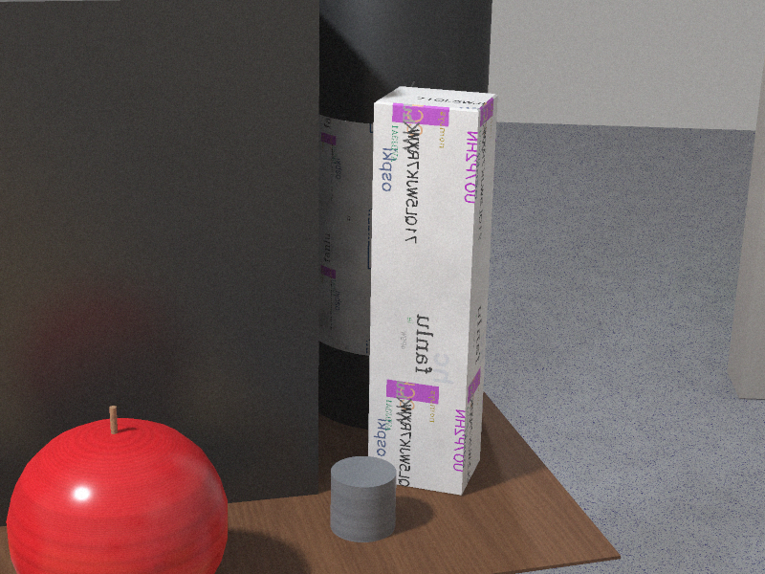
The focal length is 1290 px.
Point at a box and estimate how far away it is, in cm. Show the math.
Pixel: (430, 282)
Edges: (417, 488), (436, 89)
Size in pixels = √((436 - 417)² + (488 - 89)²) = 399 px
Real size ≈ 17.9 cm
Depth = focal length · real size / size in pixels = 1290 · 17.9 / 399 = 57.9 cm
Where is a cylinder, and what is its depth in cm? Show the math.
Pixel: (362, 498)
Edges: (363, 456), (363, 541)
Size in pixels = 541 - 456 = 85 px
Real size ≈ 3.7 cm
Depth = focal length · real size / size in pixels = 1290 · 3.7 / 85 = 56.2 cm
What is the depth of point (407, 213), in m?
0.55
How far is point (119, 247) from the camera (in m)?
0.52
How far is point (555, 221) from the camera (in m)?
3.90
